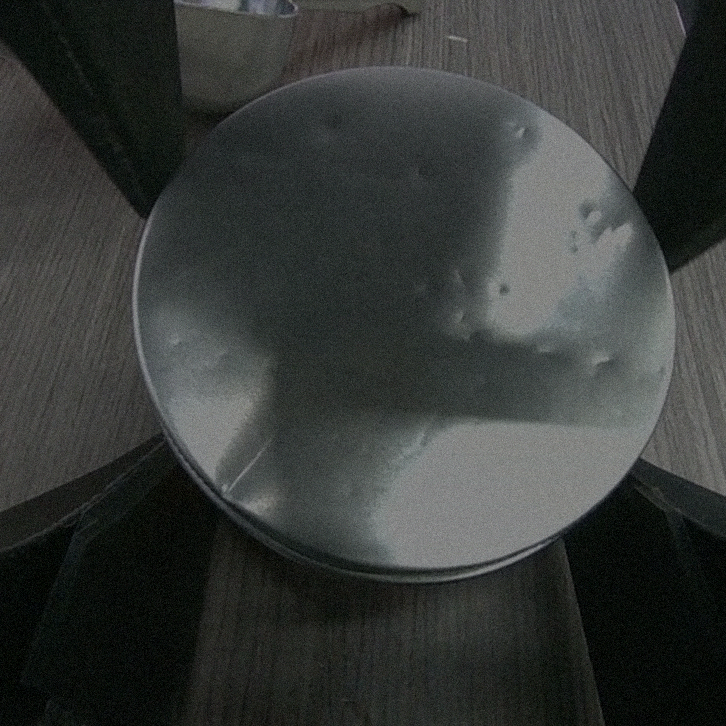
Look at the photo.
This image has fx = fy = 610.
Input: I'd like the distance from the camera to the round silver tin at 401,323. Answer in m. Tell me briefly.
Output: Approximately 0.089 m.
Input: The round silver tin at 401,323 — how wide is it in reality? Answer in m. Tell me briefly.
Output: That'd be about 0.080 m.
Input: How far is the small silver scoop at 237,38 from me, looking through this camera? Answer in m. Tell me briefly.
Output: About 0.177 m.
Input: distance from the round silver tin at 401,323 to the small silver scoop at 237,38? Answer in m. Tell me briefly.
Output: Estimated: 0.134 m.
